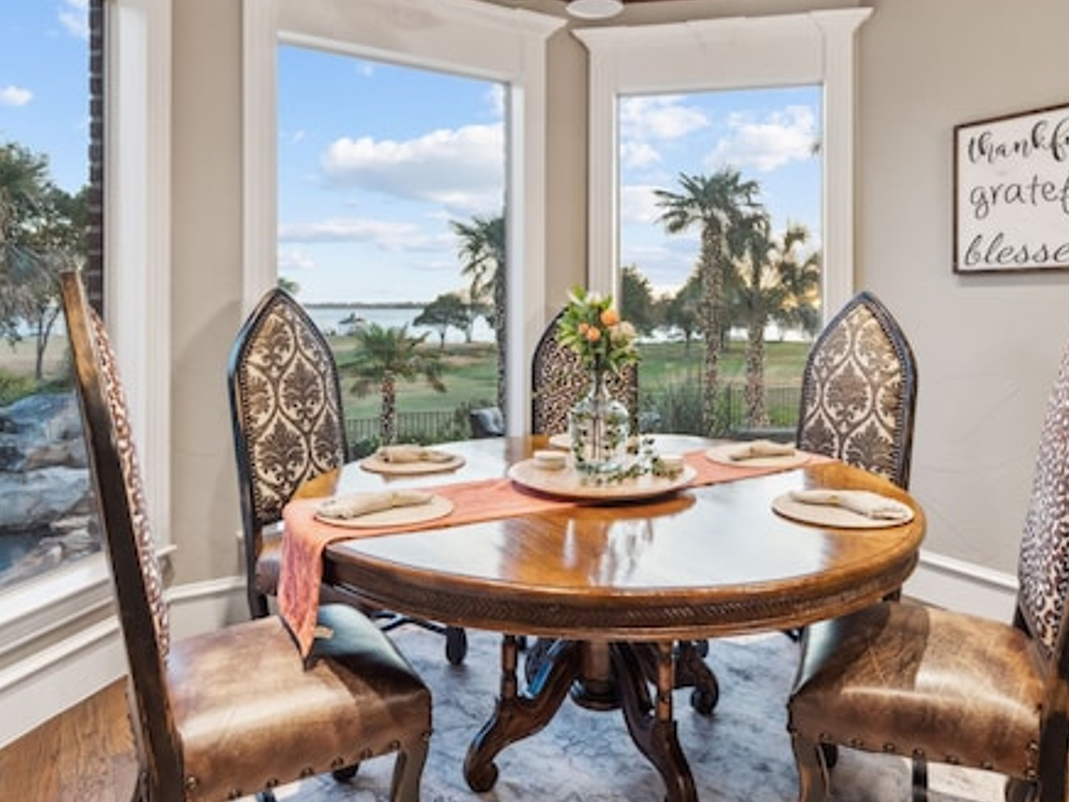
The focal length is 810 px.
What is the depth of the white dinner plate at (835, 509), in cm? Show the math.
Edges: (772, 505), (914, 516)
Actual size: about 29.9 cm
Size in the image = sqrt((914 - 772)^2 + (516 - 505)^2) = 142 px
Depth = focal length * actual size / size in the image = 810 * 29.9 / 142 = 170.6 cm
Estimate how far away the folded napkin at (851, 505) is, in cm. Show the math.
Edges: (790, 492), (911, 517)
Actual size: about 26.7 cm
Size in the image = sqrt((911 - 790)^2 + (517 - 492)^2) = 124 px
Depth = focal length * actual size / size in the image = 810 * 26.7 / 124 = 174.4 cm
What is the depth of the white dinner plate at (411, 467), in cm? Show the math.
Edges: (359, 467), (463, 466)
Actual size: about 28.5 cm
Size in the image = sqrt((463 - 359)^2 + (467 - 466)^2) = 104 px
Depth = focal length * actual size / size in the image = 810 * 28.5 / 104 = 222.0 cm
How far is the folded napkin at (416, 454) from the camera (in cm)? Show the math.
Edges: (376, 456), (457, 456)
Actual size: about 23.3 cm
Size in the image = 457 - 376 = 81 px
Depth = focal length * actual size / size in the image = 810 * 23.3 / 81 = 233.0 cm
